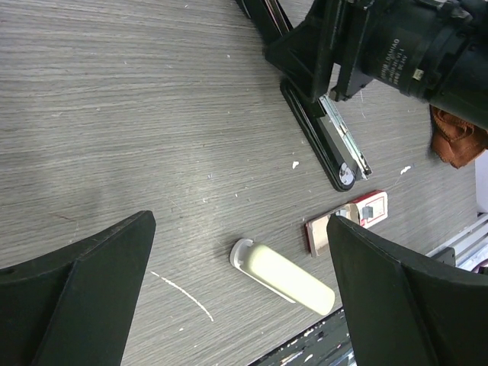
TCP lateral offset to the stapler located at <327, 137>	9 centimeters right
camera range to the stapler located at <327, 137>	32 centimeters
